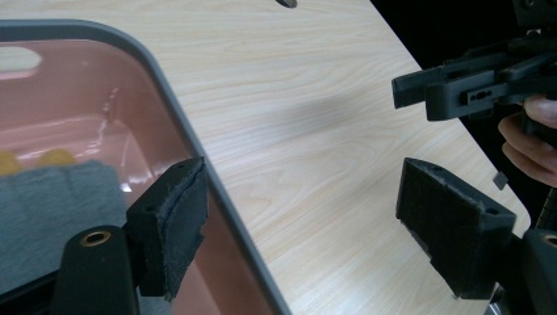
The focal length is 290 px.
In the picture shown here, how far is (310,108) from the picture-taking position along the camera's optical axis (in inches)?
14.17

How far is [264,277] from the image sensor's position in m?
0.148

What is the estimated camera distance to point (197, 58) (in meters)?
0.313

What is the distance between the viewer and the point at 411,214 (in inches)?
3.56

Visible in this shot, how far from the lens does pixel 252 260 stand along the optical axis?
0.151 metres

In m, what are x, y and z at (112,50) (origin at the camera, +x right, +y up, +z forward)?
(-0.106, 0.068, 0.181)

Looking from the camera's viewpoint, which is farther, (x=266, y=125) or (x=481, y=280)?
(x=266, y=125)

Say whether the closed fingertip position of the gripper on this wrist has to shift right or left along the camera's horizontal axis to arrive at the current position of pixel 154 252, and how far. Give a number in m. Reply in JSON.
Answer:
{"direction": "left", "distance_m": 0.040}

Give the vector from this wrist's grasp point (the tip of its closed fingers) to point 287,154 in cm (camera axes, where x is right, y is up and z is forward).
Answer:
(0.0, 0.9, 19.7)

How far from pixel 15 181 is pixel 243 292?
0.137 metres

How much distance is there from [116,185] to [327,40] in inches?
15.31

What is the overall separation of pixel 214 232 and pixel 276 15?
35.4cm

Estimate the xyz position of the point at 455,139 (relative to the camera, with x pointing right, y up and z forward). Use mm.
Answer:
(311, 30, 493)

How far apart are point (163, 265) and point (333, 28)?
0.487 m

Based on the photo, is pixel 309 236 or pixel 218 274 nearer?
pixel 218 274

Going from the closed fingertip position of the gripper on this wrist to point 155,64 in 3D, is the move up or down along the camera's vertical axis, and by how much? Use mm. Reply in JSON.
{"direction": "up", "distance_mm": 64}

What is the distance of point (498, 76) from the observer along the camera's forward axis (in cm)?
17.8

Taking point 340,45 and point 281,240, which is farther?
point 340,45

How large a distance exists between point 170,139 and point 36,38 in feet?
0.294

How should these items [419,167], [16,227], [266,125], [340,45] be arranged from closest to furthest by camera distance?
1. [419,167]
2. [16,227]
3. [266,125]
4. [340,45]

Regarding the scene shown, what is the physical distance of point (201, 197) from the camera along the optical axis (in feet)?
0.301

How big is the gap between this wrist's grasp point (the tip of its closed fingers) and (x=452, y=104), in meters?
0.122

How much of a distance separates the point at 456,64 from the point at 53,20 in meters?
0.266

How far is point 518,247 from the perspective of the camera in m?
0.064

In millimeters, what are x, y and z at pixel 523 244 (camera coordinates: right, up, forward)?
(54, -19, 62)

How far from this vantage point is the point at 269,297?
148mm

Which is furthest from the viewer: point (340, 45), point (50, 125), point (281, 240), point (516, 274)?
point (340, 45)
